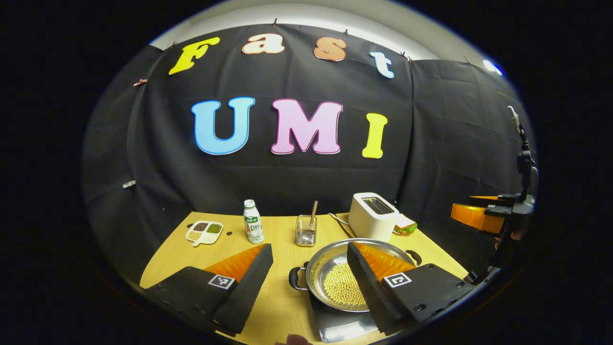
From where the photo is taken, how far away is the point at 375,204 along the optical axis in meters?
0.541

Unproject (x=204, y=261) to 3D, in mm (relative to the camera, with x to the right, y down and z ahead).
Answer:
(-354, 340, 365)

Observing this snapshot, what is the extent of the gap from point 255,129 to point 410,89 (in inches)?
41.59

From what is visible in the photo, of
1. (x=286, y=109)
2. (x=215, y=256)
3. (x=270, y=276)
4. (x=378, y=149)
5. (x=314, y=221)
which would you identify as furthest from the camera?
(x=378, y=149)

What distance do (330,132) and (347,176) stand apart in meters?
0.286

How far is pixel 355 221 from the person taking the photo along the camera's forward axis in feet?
1.890

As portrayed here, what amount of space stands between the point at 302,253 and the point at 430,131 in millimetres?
1076

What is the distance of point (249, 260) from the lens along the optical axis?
0.100m

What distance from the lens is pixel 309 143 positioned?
2.462 ft

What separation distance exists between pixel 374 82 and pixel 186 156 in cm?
115.5

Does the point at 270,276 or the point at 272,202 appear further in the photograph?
the point at 272,202

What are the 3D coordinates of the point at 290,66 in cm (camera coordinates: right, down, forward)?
(-7.7, -64.6, 60.4)

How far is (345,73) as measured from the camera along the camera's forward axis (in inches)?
25.45

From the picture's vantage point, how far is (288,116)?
0.693 meters

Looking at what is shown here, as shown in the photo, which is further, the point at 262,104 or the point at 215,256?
the point at 262,104

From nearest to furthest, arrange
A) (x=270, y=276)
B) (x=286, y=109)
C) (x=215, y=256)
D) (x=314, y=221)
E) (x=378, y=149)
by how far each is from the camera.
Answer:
(x=270, y=276), (x=215, y=256), (x=314, y=221), (x=286, y=109), (x=378, y=149)

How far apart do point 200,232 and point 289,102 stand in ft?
2.622

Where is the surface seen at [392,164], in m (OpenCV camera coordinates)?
(0.549, -0.082, 0.859)

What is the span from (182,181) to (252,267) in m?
0.847

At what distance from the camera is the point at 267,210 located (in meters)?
0.824

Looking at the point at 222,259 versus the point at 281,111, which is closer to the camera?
the point at 222,259

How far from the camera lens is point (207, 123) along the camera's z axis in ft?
2.004

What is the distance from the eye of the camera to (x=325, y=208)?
2.854 ft
